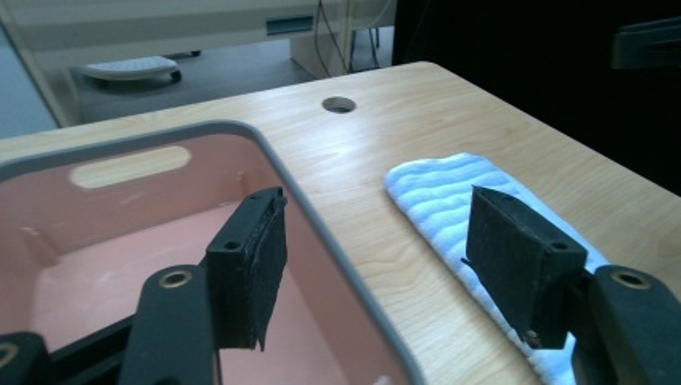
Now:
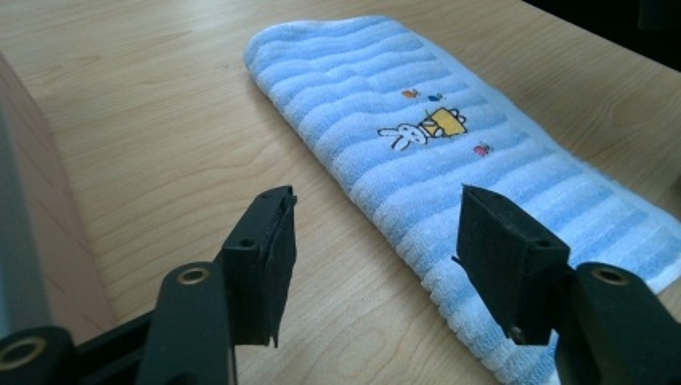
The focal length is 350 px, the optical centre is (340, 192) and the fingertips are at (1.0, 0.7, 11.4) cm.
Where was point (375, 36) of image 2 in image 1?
[473, 171]
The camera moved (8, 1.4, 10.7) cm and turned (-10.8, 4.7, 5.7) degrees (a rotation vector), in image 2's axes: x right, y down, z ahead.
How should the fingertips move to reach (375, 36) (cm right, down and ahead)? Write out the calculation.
Same point in image 1: (473, 171)
Lens distortion: small
Corrected for the turn = (473, 171) rotated by (10.8, -4.7, -5.7) degrees = (439, 93)
Parallax in x = 439 - 375 = 64 px
Pixels from centre = 439 - 340 = 99 px
Depth = (focal length × move right - pixels from centre × move ahead) / parallax = (350 × 8 - 99 × 10.7) / 64 = (2800 - 1059.3) / 64 = 1740.7 / 64 = 27.2 cm
Right of the camera ≈ 2.7 cm
Down from the camera ≈ -12.3 cm
From the fingertips = (right, down, depth) - fingertips = (2.7, -12.3, 27.2) - (1.0, 0.7, 11.4) = (1.7, -13.0, 15.8) cm
Between the fingers? no
